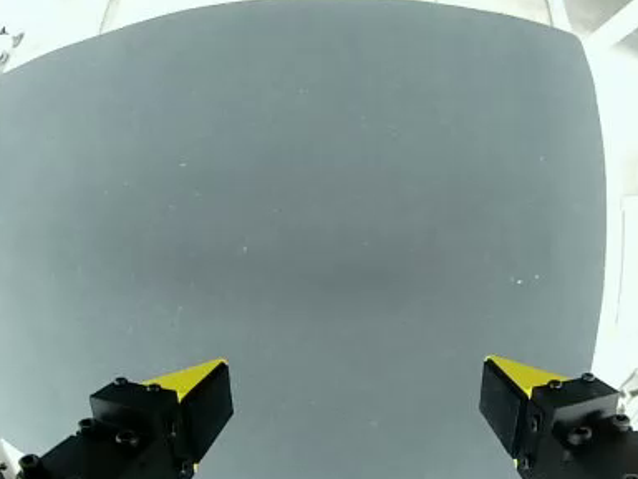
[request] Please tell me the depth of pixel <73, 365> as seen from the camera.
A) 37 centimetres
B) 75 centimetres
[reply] A) 37 centimetres
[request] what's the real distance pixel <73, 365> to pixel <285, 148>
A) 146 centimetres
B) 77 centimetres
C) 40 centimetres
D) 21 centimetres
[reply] C) 40 centimetres
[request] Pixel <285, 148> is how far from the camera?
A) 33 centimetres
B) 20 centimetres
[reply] A) 33 centimetres
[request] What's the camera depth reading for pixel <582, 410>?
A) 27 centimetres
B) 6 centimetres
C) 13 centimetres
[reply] B) 6 centimetres
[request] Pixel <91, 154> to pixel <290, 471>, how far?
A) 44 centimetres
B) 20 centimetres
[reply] A) 44 centimetres
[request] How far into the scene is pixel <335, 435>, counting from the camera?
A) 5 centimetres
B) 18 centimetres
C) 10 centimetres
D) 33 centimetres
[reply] D) 33 centimetres
